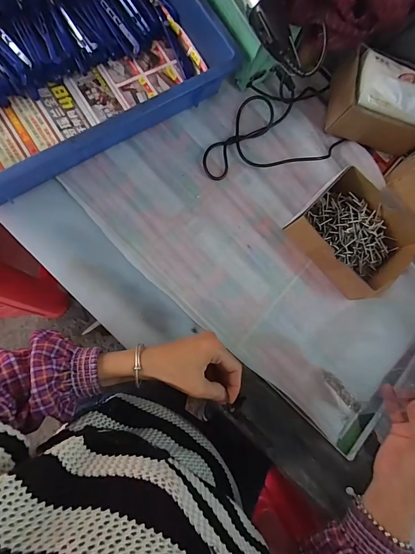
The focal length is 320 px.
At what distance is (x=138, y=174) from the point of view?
0.47 metres

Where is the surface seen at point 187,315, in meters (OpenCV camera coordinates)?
(-0.028, 0.054, 0.450)

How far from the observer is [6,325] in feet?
3.12

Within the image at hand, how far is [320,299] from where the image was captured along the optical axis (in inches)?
18.75

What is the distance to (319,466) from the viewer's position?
45.5 cm

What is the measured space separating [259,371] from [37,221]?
362mm

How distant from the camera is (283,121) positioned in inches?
20.01

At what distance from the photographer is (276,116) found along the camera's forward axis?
0.51 meters

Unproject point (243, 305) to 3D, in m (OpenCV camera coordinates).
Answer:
(0.052, 0.041, 0.468)

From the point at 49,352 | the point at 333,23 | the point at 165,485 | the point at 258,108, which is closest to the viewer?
the point at 165,485

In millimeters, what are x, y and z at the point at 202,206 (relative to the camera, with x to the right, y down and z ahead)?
(-7, -103, 473)

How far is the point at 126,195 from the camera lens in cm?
45.9

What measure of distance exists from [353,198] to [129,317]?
365 mm

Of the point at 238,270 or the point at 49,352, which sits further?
the point at 238,270

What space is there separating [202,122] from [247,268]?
236mm

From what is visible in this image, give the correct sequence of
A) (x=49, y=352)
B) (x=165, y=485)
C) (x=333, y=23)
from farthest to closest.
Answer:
(x=333, y=23) > (x=49, y=352) > (x=165, y=485)

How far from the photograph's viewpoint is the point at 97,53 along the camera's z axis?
46.1 centimetres

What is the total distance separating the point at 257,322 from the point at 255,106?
338 millimetres

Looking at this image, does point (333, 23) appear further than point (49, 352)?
Yes

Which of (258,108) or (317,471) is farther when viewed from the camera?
(258,108)

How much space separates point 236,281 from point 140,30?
1.303 ft

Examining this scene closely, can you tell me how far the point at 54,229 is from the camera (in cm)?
42.9

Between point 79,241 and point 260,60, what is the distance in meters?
0.37
